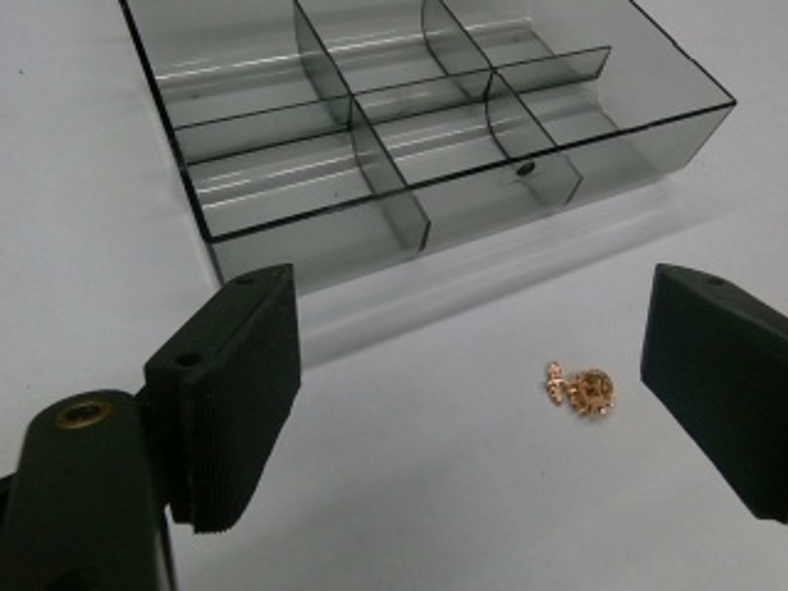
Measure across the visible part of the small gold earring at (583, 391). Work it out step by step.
Actual span ≈ 2.1 cm
Endpoints: (544, 384), (612, 396)
Apparent span = √((612 − 544)² + (396 − 384)²) = 69 px
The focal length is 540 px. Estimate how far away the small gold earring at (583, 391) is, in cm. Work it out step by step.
Distance from the camera = focal length × actual span ÷ apparent span = 540 × 2.1 ÷ 69 = 16.4 cm
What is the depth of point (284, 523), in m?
0.137
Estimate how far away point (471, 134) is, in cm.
21.8
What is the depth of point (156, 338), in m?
0.156
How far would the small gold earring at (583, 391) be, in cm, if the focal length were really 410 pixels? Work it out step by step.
Distance from the camera = focal length × actual span ÷ apparent span = 410 × 2.1 ÷ 69 = 12.5 cm
